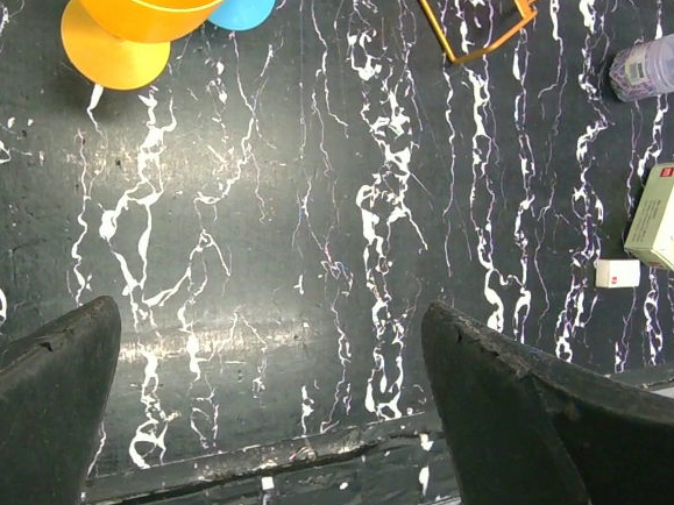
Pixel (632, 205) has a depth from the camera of 63.6 cm.
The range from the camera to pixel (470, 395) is 11.6 cm.
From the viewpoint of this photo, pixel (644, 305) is 65.7 cm away.
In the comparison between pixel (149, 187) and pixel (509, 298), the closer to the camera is pixel (149, 187).
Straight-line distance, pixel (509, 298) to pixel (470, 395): 45.2 cm.
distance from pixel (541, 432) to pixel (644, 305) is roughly 66.4 cm
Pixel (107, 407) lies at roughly 35.0 cm from the camera.
